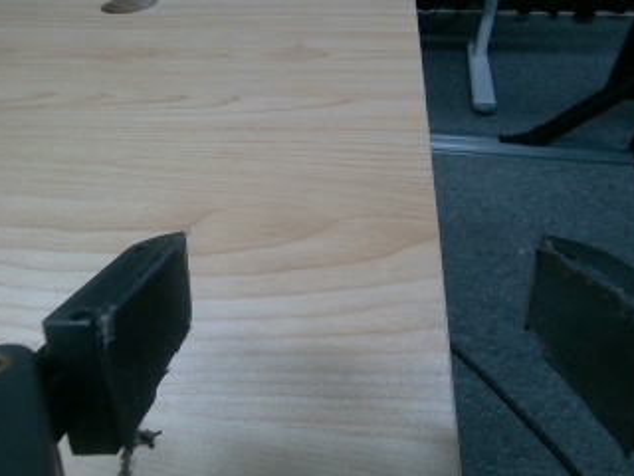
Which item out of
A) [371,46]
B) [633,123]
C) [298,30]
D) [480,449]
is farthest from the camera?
[633,123]

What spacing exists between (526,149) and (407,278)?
4.331ft

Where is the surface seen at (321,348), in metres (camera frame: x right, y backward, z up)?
(0.002, -0.138, -0.035)

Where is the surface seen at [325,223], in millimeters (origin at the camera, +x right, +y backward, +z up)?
(4, -179, 6)

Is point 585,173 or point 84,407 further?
point 585,173

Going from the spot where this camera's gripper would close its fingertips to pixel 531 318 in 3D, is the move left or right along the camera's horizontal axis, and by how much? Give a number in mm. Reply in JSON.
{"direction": "right", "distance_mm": 38}

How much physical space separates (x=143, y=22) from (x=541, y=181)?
114.3 cm

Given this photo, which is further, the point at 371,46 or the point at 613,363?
the point at 371,46

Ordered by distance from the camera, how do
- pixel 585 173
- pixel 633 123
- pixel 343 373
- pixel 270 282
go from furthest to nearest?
pixel 633 123, pixel 585 173, pixel 270 282, pixel 343 373

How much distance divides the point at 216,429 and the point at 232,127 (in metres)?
0.159

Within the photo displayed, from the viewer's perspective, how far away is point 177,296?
0.292 feet

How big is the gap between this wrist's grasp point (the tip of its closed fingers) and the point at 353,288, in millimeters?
44

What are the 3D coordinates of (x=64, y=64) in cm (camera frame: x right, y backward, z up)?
(-17.5, -29.5, 12.0)

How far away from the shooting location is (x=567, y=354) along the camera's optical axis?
0.081 metres

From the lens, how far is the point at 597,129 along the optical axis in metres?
1.342

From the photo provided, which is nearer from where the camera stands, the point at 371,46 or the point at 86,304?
the point at 86,304

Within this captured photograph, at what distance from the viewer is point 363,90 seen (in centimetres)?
25.7

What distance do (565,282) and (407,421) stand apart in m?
0.063

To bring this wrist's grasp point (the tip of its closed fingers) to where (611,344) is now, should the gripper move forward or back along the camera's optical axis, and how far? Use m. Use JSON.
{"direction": "back", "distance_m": 0.042}

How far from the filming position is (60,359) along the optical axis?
0.209ft

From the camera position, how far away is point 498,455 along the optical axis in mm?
733

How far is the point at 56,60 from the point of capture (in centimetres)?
30.0

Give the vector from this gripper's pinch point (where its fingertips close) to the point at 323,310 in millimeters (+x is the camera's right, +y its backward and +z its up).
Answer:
(-6, -36, -18)

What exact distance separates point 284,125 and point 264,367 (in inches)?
5.50

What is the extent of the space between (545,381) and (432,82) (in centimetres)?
118.7

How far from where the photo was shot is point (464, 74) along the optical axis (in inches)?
65.26

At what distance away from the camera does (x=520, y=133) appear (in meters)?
1.365
